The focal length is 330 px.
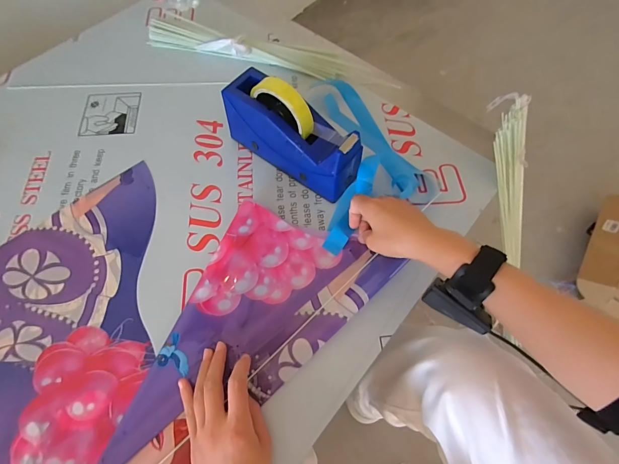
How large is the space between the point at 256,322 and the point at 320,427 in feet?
0.448

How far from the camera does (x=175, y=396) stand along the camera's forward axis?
368 millimetres

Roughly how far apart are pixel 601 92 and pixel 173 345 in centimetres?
182.1

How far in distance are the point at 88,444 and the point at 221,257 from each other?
24.1 centimetres

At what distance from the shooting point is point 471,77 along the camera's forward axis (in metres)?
1.355

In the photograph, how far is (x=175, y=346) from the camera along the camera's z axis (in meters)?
0.387

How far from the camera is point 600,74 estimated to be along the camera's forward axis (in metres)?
1.365

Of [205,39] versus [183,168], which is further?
[205,39]

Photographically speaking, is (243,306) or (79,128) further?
(79,128)

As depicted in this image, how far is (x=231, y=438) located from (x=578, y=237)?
109.8cm

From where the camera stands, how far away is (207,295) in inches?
16.04

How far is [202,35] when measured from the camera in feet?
2.033

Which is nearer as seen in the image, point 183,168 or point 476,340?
point 476,340

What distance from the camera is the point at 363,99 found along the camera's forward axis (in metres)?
0.577

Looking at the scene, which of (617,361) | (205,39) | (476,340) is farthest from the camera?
(205,39)

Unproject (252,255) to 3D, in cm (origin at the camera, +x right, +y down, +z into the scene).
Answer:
(-7.4, 3.1, 43.1)

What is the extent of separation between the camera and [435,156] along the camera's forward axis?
526 millimetres

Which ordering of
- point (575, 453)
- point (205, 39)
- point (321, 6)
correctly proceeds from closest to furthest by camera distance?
point (575, 453), point (205, 39), point (321, 6)

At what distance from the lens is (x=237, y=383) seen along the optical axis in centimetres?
33.5

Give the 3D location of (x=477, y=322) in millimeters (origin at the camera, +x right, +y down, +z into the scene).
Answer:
(175, 94, 346)

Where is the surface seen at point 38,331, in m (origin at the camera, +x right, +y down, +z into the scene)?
(-0.333, 0.123, 0.408)

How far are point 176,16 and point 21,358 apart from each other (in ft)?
2.134

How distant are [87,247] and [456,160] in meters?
0.551
